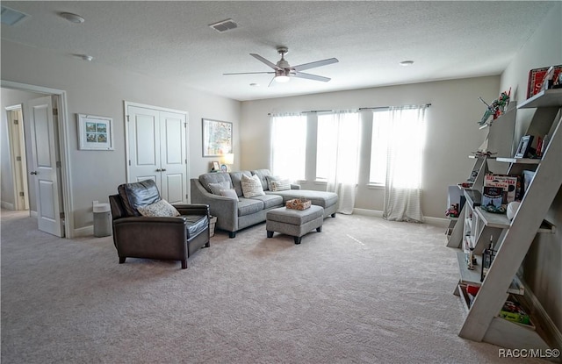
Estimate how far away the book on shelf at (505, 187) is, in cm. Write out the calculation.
Edges: (482, 191), (516, 190)
Physical size ~ 27.9 cm
Size in the image = sqrt((516 - 482)**2 + (191 - 190)**2) = 34 px
Focal length ~ 270 px
Depth = focal length * physical size / size in the image = 270 * 27.9 / 34 = 221.6 cm
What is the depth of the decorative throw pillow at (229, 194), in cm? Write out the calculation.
Edges: (219, 191), (237, 195)
Physical size ~ 29.3 cm
Size in the image = sqrt((237 - 219)**2 + (195 - 191)**2) = 18 px
Depth = focal length * physical size / size in the image = 270 * 29.3 / 18 = 439.5 cm
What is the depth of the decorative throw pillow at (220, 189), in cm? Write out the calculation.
Edges: (209, 189), (229, 187)
Physical size ~ 33.2 cm
Size in the image = sqrt((229 - 209)**2 + (189 - 187)**2) = 20 px
Depth = focal length * physical size / size in the image = 270 * 33.2 / 20 = 448.2 cm
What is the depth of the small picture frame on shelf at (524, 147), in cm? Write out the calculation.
Edges: (529, 134), (520, 158)
Physical size ~ 19.0 cm
Size in the image = sqrt((529 - 520)**2 + (158 - 134)**2) = 26 px
Depth = focal length * physical size / size in the image = 270 * 19.0 / 26 = 197.3 cm
